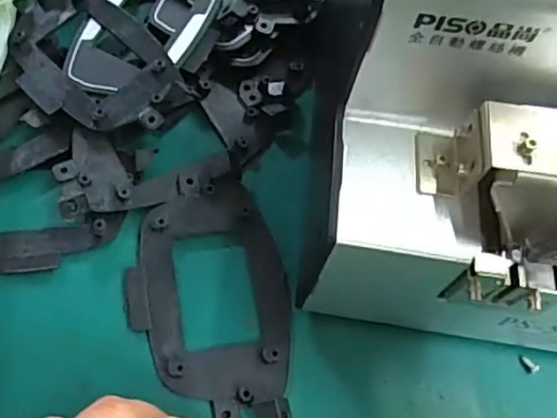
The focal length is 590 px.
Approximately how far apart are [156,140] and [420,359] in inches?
6.45

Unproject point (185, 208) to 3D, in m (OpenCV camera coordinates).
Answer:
(-0.045, 0.000, 0.282)

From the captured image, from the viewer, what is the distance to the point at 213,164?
0.29m

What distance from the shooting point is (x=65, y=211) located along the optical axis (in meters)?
0.26

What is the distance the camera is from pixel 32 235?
0.886ft

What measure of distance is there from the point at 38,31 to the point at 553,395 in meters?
0.30

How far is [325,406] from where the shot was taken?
10.01 inches

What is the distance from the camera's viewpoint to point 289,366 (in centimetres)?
26.0

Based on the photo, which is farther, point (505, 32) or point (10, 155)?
point (10, 155)

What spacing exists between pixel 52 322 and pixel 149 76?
13.2cm

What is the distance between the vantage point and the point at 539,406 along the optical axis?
0.27 metres

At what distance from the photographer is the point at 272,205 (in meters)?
0.29

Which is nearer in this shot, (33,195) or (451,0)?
(451,0)

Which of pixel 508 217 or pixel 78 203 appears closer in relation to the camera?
pixel 508 217

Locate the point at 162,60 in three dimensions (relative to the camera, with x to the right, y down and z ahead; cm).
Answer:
(-6.0, -7.7, 29.7)

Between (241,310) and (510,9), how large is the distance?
0.525 ft

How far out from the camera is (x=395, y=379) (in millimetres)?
265

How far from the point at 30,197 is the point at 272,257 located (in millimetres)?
122

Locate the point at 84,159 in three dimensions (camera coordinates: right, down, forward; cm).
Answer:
(-9.7, -2.5, 28.3)

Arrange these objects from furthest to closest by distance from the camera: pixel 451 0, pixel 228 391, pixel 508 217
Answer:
1. pixel 228 391
2. pixel 508 217
3. pixel 451 0

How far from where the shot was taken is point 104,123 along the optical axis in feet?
0.94

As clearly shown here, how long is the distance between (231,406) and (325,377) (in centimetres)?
4.2

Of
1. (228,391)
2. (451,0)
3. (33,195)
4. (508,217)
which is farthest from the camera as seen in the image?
(33,195)
